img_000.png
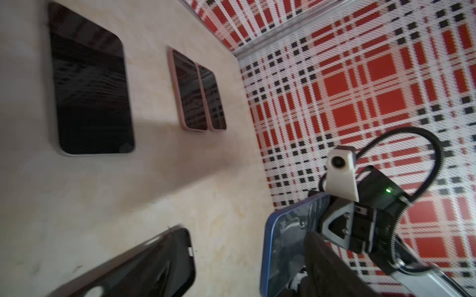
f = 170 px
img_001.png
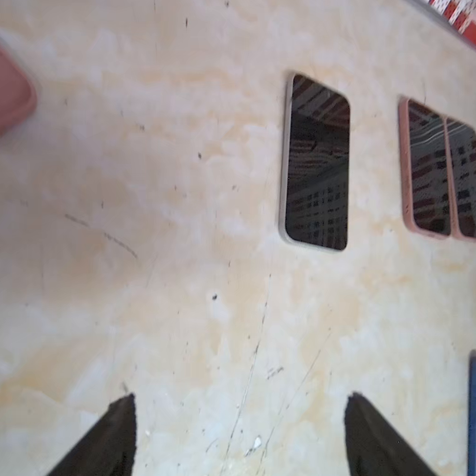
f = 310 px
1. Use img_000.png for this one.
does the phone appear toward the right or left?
left
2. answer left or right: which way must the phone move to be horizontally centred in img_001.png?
left
